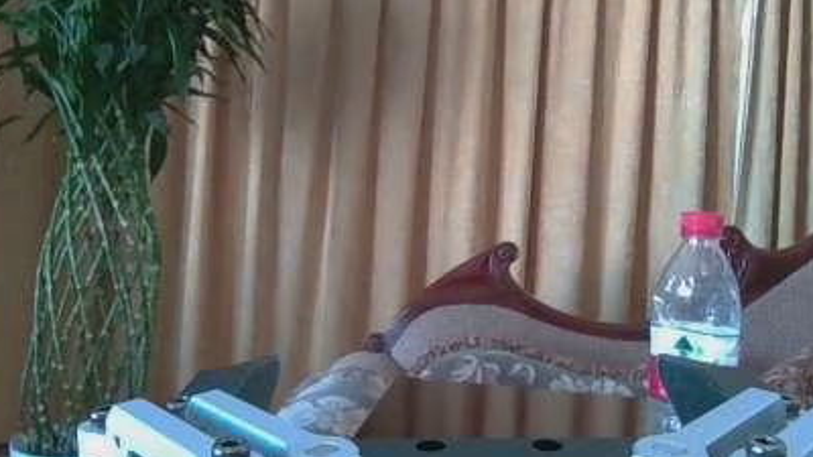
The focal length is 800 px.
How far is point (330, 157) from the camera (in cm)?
263.1
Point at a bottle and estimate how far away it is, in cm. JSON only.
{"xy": [696, 307], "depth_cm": 60.3}
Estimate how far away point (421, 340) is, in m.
1.941
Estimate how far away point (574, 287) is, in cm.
250.1
